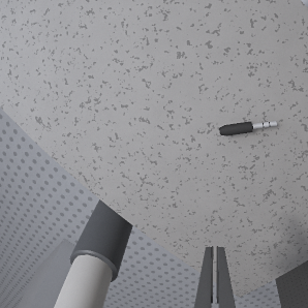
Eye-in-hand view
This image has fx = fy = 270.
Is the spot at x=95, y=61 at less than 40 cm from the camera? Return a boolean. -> True
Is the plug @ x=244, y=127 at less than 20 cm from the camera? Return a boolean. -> False
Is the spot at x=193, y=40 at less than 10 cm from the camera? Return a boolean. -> False
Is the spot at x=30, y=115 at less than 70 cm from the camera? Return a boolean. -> True
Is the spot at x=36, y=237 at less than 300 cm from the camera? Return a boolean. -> True
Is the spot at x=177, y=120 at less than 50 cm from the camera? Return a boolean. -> True
